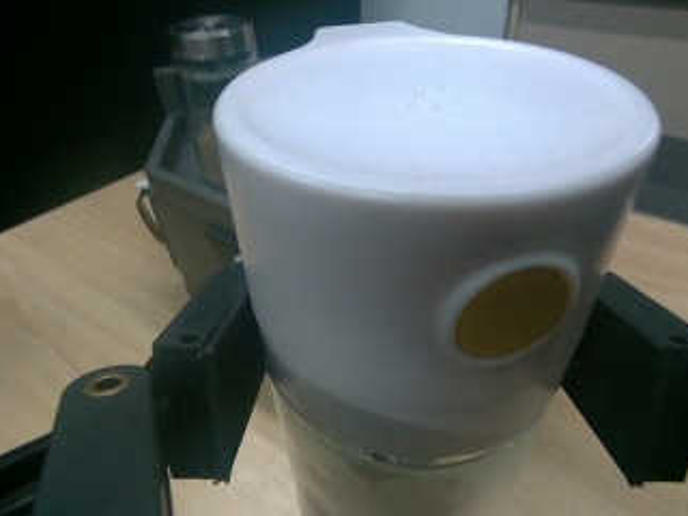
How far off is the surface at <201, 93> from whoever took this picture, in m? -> 0.29 m
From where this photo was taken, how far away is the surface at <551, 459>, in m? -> 0.26 m
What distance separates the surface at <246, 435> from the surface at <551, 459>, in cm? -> 18 cm
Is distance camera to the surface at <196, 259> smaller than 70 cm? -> yes
